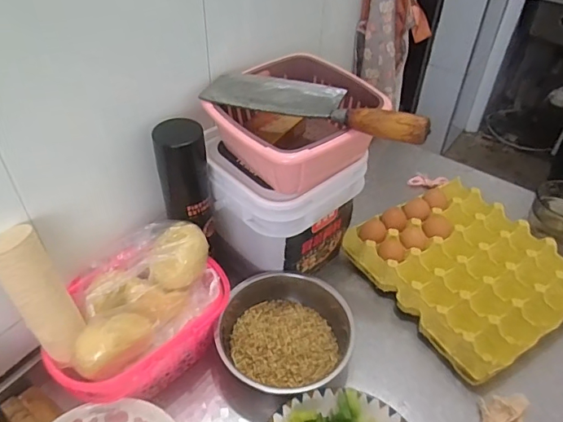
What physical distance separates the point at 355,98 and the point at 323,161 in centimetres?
14.0

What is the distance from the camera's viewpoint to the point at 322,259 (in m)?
0.76

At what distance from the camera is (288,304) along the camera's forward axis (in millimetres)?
703

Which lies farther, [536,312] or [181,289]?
[536,312]

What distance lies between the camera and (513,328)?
2.206 ft

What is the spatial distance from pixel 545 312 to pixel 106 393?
609 millimetres

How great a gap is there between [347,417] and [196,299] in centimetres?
23.6

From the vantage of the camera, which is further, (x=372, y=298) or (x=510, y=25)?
(x=510, y=25)

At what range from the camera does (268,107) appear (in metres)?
0.60

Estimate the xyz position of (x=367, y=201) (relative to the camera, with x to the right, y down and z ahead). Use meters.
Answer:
(0.164, -0.018, 0.901)

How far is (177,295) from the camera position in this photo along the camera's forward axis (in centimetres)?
59.2

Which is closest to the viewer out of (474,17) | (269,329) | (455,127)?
(269,329)

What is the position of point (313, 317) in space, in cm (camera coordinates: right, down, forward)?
(4.6, 15.5, 68.9)

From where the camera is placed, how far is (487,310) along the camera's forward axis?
2.237 ft

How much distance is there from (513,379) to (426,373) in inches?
4.67

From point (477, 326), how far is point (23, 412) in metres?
0.60

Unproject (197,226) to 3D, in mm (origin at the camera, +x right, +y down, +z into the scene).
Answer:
(-113, 20, 636)

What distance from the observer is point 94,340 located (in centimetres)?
51.9

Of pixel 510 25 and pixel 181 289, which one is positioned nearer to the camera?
pixel 181 289

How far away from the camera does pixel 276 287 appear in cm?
74.3

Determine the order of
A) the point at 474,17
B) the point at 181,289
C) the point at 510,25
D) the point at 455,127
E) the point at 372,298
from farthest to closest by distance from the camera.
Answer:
the point at 455,127, the point at 510,25, the point at 474,17, the point at 372,298, the point at 181,289

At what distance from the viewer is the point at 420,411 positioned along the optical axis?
0.61m

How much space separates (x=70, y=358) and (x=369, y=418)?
0.36m
